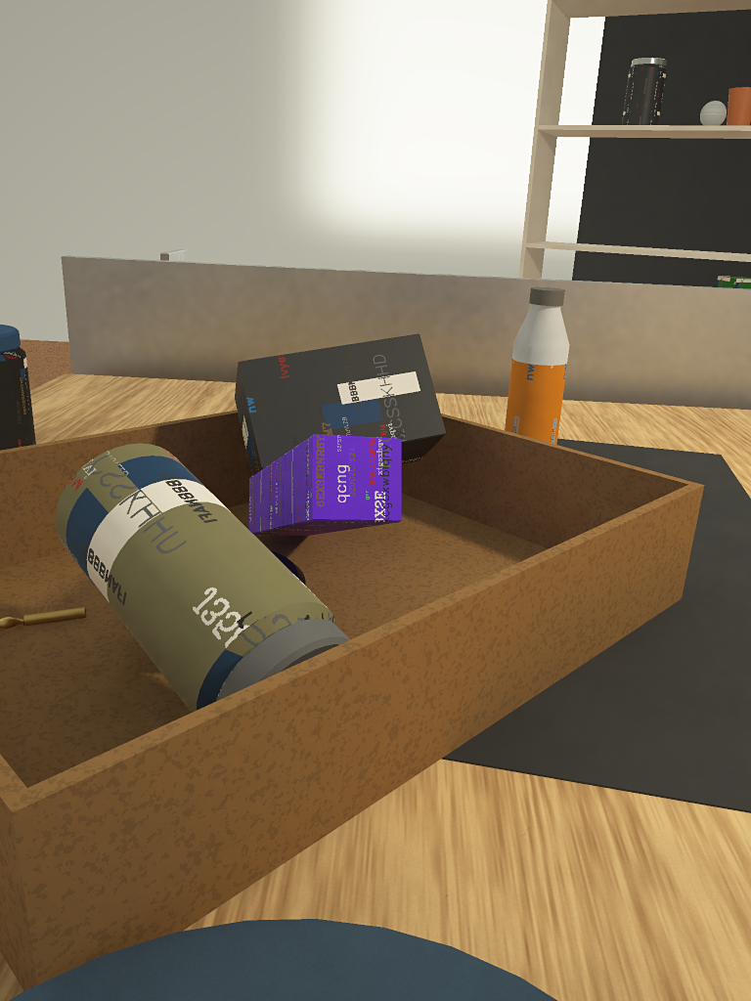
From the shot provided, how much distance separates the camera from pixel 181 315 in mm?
1034

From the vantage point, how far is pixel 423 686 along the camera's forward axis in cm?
31.4

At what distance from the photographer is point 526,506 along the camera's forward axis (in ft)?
1.816

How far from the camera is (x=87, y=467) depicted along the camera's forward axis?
1.154 feet

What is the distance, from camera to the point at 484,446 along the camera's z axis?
22.38 inches

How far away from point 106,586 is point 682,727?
0.267m

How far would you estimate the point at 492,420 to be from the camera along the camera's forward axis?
34.95 inches

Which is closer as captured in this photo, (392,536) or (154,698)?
(154,698)

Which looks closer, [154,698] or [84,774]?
[84,774]

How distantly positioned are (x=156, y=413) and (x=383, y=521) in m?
0.556

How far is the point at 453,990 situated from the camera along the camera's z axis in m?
0.223

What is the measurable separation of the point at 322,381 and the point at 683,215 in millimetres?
4624

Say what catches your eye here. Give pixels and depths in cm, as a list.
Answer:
- bottle (539, 369): 70.4 cm

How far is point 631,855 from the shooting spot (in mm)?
294

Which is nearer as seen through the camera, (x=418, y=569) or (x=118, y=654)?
(x=118, y=654)

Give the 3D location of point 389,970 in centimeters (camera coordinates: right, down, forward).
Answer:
(0.4, 13.6, 22.8)

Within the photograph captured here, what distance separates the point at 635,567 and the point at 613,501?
84 millimetres

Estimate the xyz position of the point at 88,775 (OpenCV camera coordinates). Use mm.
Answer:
(-77, 74, 212)
